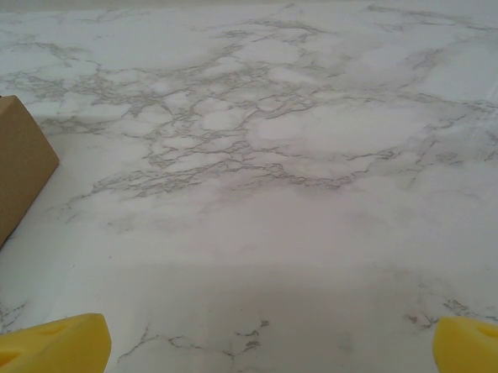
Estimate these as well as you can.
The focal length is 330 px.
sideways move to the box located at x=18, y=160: Left: 5.6 inches
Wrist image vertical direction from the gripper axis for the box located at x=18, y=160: Up
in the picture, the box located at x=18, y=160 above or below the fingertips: Above
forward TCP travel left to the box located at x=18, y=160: 4.2 inches
